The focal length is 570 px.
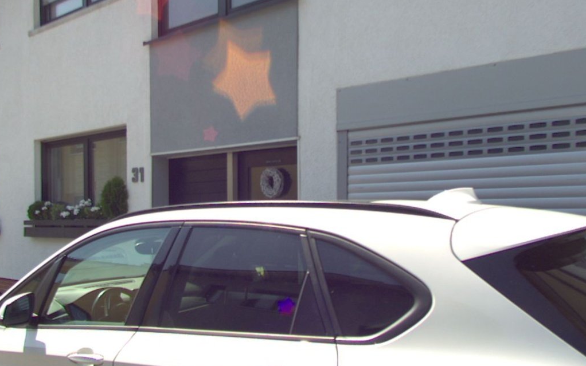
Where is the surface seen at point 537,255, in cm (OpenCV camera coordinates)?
(68, 20, 167)

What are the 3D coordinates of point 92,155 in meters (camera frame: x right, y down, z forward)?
(-2.70, -0.36, 7.50)

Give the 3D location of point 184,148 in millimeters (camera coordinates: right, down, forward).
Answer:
(-1190, -365, 6159)

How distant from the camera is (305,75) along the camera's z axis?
5272 millimetres

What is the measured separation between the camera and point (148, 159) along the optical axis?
6.52 metres

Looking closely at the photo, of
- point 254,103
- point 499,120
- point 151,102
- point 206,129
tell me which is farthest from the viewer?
point 151,102

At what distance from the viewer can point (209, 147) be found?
234 inches

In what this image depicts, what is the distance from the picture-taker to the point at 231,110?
575 cm

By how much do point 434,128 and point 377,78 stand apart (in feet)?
2.06

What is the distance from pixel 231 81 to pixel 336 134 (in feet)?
4.56

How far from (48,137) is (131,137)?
1.32 meters

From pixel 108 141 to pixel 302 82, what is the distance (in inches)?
148

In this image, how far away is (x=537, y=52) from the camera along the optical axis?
13.6ft

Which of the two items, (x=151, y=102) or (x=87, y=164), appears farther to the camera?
(x=87, y=164)

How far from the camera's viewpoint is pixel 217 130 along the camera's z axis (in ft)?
19.2

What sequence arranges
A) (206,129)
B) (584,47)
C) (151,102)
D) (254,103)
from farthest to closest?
(151,102)
(206,129)
(254,103)
(584,47)

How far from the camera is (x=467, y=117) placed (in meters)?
4.38

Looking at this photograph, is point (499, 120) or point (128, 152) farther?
point (128, 152)

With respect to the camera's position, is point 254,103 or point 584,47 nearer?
point 584,47

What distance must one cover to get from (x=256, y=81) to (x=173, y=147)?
130cm

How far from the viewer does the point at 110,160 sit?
781 centimetres

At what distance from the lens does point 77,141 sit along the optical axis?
7.76 metres

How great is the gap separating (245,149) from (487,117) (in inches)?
99.4
